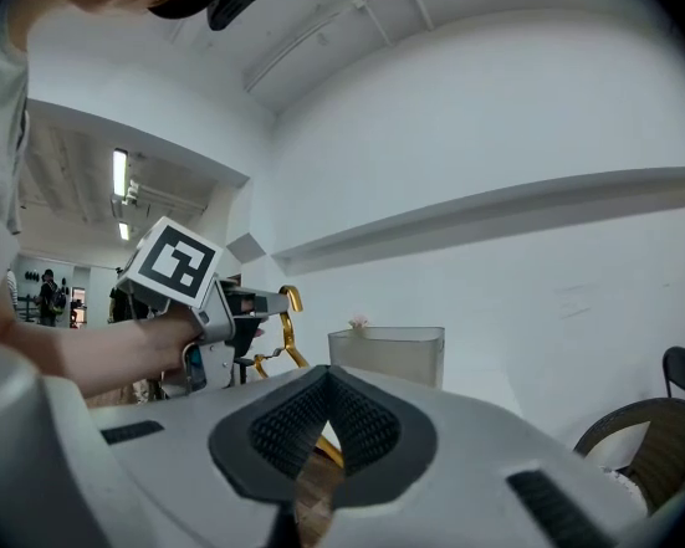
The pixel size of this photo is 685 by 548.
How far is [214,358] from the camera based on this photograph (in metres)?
0.15

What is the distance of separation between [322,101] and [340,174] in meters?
0.87

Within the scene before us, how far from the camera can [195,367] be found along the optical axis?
13.9 centimetres

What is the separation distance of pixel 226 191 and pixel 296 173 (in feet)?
5.27

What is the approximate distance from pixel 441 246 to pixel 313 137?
3.801ft

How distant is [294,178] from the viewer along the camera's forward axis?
125.0 cm

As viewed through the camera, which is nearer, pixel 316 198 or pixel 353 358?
pixel 353 358

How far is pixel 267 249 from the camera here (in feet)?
4.22

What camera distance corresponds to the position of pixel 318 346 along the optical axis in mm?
1166

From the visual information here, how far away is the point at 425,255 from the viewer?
2.855 feet

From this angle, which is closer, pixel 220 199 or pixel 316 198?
pixel 316 198

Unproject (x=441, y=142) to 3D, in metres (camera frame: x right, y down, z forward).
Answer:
(0.464, -0.598, 0.710)

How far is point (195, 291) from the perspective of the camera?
12.9 centimetres

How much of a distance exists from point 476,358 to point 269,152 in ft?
6.96

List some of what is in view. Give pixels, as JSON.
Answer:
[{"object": "thin gold bar", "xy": [327, 449]}]

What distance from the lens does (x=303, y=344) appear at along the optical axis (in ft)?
4.05

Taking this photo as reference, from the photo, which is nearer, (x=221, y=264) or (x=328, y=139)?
(x=328, y=139)

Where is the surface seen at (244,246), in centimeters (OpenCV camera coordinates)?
(-74.5, -21.1, 130.7)
